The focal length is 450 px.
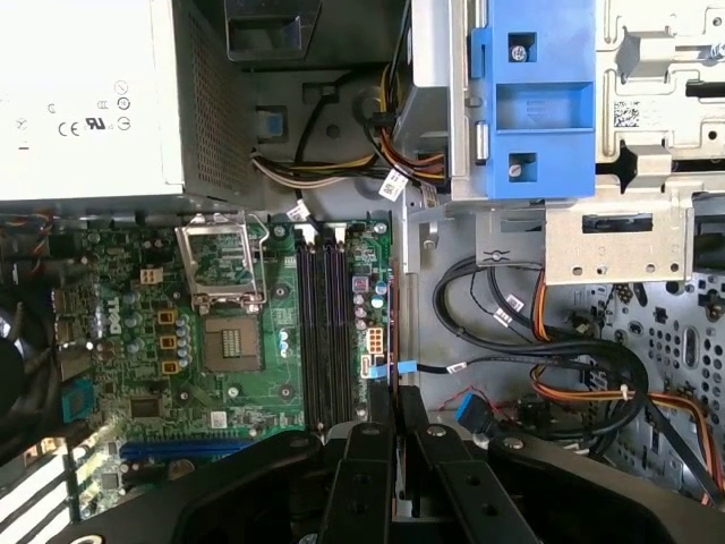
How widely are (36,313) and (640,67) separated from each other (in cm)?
32.8

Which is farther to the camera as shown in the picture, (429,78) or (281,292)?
(281,292)

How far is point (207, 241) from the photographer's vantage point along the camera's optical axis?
0.319 metres

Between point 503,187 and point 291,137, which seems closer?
point 503,187

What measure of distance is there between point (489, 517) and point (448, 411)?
0.922 ft

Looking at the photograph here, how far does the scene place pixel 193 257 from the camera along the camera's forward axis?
0.311 metres

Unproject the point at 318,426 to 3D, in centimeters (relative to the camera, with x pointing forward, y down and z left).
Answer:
(32.9, 11.0, 3.3)

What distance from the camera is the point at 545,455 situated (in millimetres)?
102

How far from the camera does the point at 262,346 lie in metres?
0.327

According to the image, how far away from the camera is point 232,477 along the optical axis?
93 mm

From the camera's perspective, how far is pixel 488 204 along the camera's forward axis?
193mm

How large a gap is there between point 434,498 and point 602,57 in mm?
173

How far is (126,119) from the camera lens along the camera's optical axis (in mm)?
173

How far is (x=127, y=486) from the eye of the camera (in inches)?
13.15

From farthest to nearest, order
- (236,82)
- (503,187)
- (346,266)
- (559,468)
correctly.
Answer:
(346,266)
(236,82)
(503,187)
(559,468)

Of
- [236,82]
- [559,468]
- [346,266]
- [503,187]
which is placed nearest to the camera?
[559,468]

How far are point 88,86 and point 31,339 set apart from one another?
0.163 m

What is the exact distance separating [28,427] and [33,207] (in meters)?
0.128

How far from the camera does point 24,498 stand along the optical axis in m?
0.290

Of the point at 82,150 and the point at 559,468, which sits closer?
the point at 559,468

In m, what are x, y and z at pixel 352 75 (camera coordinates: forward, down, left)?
(0.318, -0.144, 0.008)

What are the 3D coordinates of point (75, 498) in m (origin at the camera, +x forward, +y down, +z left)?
(0.336, 0.167, 0.219)

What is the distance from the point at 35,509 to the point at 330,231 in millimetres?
274
